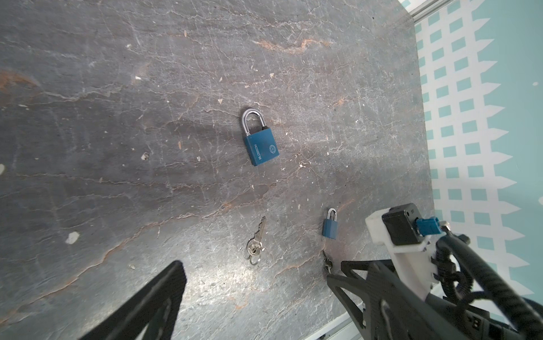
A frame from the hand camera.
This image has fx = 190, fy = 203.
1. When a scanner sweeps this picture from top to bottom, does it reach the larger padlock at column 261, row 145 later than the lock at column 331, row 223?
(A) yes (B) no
(B) no
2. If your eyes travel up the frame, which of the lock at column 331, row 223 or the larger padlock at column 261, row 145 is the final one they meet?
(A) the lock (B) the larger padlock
(B) the larger padlock
